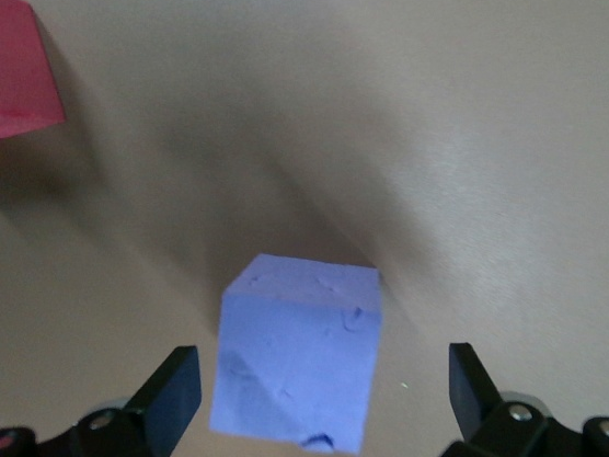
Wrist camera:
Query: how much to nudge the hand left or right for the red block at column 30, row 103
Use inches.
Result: 5.4 inches to the left
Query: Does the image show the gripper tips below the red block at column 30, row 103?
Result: yes
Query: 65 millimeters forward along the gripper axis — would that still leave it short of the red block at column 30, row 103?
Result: no
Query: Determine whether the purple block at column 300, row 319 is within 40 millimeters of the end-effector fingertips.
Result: yes
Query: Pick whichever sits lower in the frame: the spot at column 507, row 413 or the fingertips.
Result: the spot at column 507, row 413
